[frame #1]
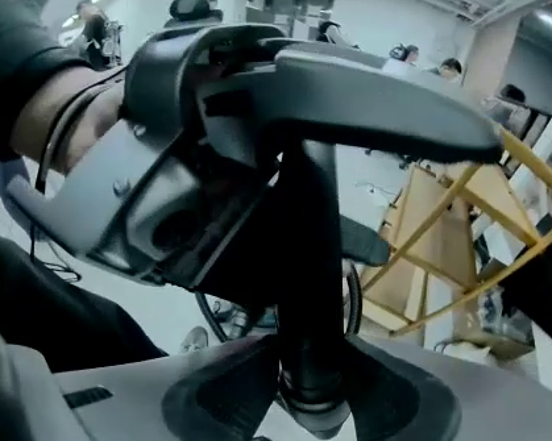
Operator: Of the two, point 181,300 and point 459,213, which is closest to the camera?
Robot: point 459,213
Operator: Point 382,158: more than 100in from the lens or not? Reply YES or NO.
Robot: NO
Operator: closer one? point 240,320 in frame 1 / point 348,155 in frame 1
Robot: point 240,320 in frame 1
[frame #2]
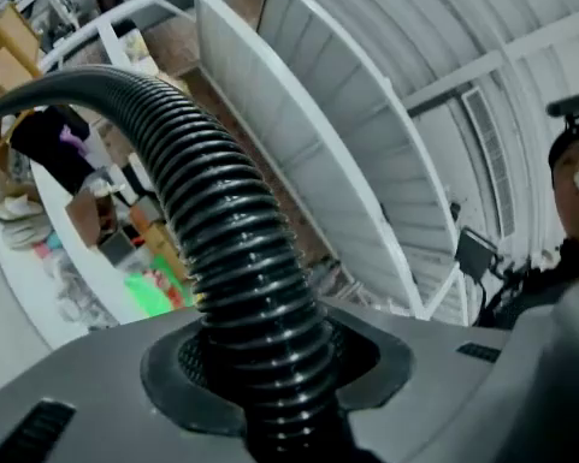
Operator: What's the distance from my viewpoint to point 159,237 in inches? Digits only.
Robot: 28.9
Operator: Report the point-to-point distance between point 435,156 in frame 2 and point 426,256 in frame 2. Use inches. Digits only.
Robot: 32.9
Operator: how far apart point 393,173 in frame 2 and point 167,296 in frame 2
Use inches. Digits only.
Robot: 48.4
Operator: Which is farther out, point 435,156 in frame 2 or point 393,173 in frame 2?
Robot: point 435,156 in frame 2
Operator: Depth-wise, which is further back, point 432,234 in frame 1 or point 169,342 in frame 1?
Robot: point 169,342 in frame 1
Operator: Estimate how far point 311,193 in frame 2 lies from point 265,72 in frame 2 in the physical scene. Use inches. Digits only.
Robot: 24.8
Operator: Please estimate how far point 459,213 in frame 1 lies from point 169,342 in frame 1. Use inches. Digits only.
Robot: 48.9
